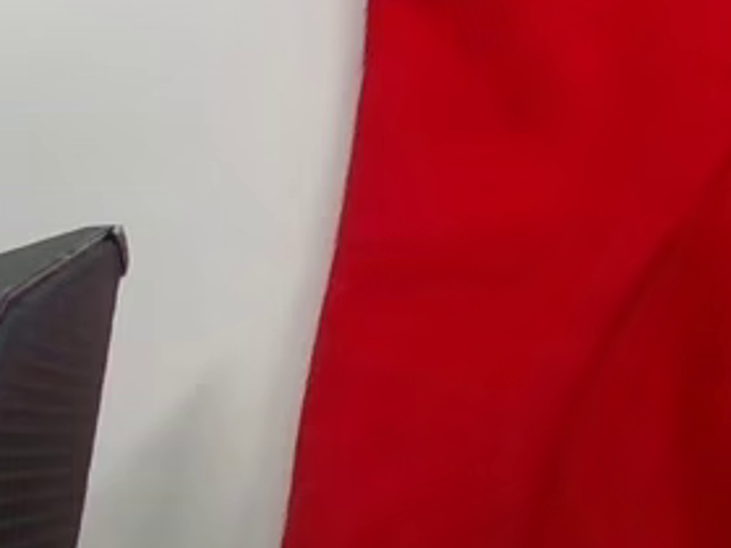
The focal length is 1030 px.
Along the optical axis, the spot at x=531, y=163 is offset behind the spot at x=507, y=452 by 26 mm.
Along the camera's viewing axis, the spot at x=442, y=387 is 118 mm out.
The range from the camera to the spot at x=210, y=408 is 132 mm.
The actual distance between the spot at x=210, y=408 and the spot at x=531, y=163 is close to 53 mm.
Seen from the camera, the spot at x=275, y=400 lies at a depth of 132 mm.
